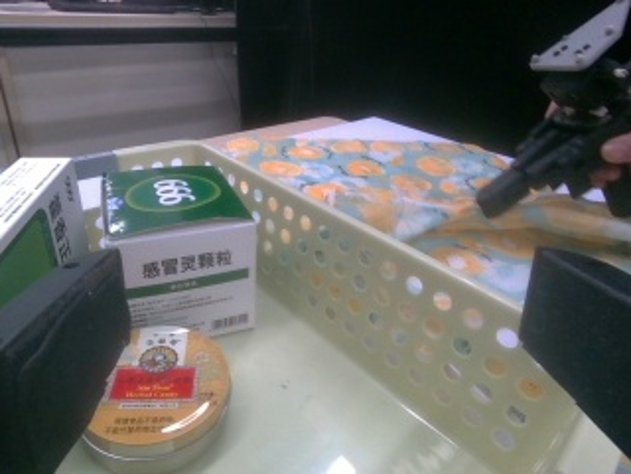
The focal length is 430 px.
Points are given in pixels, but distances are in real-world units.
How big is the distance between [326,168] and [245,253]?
279mm

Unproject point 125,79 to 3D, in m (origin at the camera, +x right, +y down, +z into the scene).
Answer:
(-0.688, -0.567, 1.493)

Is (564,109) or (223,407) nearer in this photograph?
(223,407)

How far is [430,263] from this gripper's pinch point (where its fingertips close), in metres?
0.099

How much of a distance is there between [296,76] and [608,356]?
5.640ft

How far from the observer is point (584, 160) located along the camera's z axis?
13.36 inches

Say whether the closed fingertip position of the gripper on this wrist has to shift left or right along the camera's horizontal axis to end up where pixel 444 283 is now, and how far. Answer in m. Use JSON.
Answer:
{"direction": "right", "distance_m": 0.056}

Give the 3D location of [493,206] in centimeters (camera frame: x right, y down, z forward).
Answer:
(14.5, -2.5, 36.3)

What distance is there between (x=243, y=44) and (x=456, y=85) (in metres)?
0.868

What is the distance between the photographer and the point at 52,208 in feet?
0.677

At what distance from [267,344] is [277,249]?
60 mm

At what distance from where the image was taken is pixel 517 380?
18.0 cm

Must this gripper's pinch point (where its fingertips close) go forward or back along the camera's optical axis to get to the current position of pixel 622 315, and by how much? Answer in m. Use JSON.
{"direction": "back", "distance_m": 0.042}

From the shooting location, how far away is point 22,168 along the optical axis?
0.703 ft

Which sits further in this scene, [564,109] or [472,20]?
[472,20]

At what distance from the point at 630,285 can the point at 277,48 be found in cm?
169.7

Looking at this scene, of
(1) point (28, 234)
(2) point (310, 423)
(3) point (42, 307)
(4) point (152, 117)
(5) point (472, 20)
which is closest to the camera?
(3) point (42, 307)

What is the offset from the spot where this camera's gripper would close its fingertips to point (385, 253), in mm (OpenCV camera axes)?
(33, 1, 100)

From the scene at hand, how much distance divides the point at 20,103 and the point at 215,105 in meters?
0.760

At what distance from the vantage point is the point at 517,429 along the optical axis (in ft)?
0.603

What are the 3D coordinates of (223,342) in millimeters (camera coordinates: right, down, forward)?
(-55, 62, 250)

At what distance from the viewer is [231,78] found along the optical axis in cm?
184.1

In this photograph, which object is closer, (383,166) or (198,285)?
(198,285)

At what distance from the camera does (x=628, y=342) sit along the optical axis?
71mm

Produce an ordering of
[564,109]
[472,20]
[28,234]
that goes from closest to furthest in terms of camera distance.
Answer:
[28,234] < [564,109] < [472,20]

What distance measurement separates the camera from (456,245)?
1.237 ft

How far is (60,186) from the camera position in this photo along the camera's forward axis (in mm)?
218
